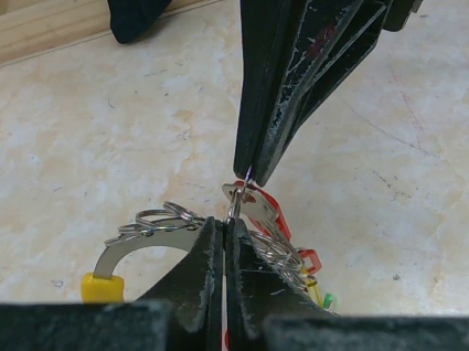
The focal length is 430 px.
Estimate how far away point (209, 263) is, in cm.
10.5
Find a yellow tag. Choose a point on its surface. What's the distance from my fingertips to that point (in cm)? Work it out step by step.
Where the fingertips would meet: at (226, 230), depth ≈ 14.9 cm
Yellow tag: at (97, 290), depth ≈ 16.6 cm
Ahead = object depth − fingertip depth = 16.6 − 14.9 = 1.7 cm
Right of the fingertips ≈ -5.0 cm
Down from the fingertips ≈ 2.6 cm
Straight-line distance = √(ahead² + right² + down²) = √(1.7² + (-5.0)² + 2.6²) = 5.9 cm
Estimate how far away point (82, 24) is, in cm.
49.3
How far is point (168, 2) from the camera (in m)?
0.457
